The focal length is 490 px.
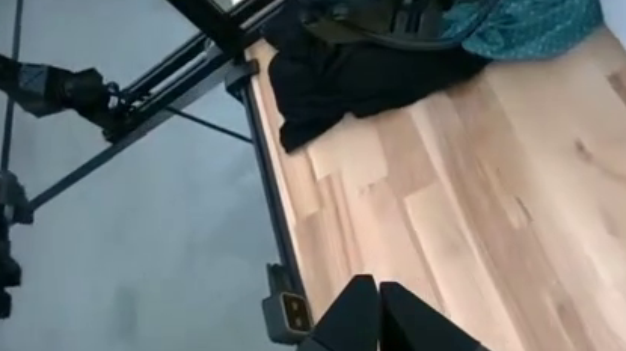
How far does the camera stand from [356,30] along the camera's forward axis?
0.379 metres

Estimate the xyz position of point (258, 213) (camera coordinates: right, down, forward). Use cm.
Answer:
(-17.3, 12.3, 156.8)

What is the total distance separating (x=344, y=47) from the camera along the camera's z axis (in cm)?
59.4

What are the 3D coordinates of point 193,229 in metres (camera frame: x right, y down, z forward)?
(-0.410, 0.189, 1.690)

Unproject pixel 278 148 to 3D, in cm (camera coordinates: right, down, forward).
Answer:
(-4.4, -3.4, 63.4)

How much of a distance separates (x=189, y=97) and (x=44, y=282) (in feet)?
5.385

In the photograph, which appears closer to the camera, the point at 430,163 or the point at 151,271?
the point at 430,163

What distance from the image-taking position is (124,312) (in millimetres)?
1713

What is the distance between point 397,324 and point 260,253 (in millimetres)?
1444

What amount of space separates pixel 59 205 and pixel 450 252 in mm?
2135

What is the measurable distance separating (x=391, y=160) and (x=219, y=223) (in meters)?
1.183

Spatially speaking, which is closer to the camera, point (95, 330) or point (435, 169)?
point (435, 169)

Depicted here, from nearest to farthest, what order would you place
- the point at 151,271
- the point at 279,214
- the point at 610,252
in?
the point at 610,252
the point at 279,214
the point at 151,271

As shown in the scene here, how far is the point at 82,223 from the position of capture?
6.721ft

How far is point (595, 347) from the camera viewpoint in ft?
1.208

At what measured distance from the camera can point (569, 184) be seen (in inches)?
16.88

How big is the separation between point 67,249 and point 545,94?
2036 millimetres

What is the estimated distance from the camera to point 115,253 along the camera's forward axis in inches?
73.39

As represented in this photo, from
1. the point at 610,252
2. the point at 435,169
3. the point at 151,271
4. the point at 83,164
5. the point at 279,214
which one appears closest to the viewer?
the point at 610,252

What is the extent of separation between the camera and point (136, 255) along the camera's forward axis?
5.883 feet

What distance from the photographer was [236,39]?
736mm

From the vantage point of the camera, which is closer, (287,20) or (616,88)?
(616,88)

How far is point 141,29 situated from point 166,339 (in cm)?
148.8
